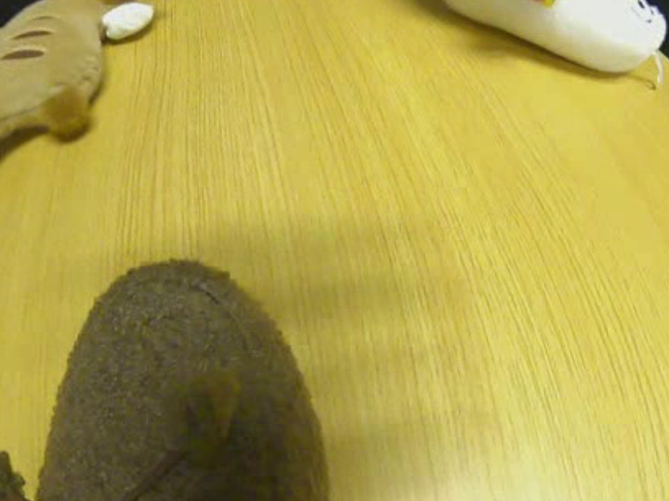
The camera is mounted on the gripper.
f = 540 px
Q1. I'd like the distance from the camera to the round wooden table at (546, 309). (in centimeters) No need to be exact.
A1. I'd say 25 centimeters.

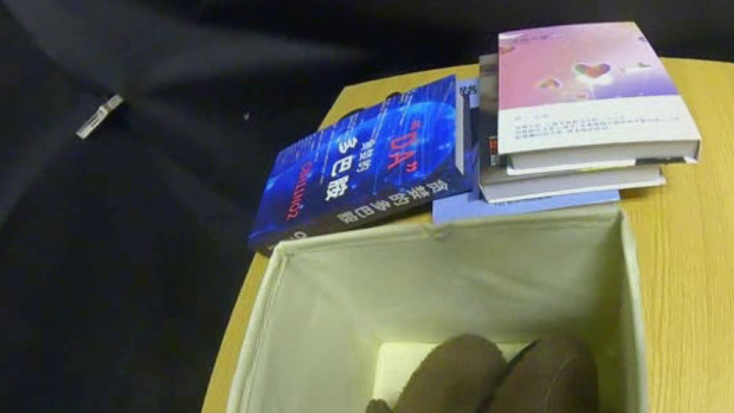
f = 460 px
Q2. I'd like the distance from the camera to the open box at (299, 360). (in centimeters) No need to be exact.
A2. I'd say 27 centimeters.

